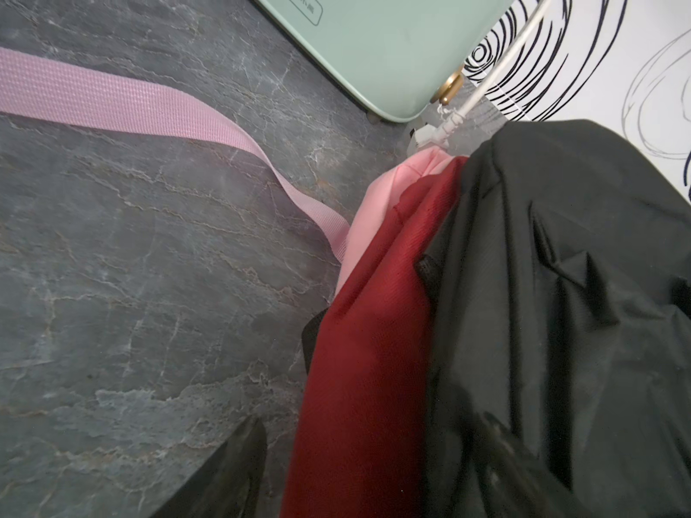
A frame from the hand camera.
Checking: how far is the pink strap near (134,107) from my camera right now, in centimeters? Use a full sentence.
Seen from the camera, the pink strap near (134,107) lies at a depth of 17.3 centimeters.

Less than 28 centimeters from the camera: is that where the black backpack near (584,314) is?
Yes

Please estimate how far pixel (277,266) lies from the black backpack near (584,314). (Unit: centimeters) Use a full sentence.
The estimated distance from the black backpack near (584,314) to pixel (277,266) is 16.4 centimeters.

